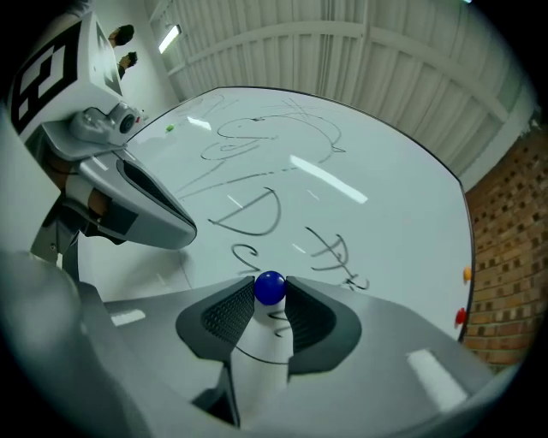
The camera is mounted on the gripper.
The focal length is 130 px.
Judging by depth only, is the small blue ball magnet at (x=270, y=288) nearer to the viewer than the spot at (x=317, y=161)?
yep
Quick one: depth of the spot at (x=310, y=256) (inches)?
approximately 5.0 in
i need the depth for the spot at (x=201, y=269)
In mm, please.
approximately 124 mm
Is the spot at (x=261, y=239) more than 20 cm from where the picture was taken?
nope
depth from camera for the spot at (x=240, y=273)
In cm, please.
approximately 12.2 cm
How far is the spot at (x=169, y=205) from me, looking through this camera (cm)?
approximately 10.0 cm
